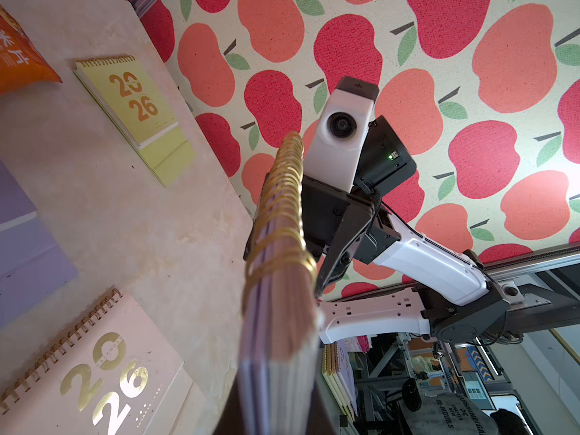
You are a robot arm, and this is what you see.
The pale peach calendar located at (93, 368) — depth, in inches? 9.9 inches.
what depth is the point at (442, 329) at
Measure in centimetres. 43.4 centimetres.
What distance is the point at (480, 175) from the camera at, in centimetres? 65.3 centimetres.
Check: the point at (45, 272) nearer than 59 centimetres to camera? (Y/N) Y.
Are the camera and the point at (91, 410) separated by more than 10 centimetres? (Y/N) Y.
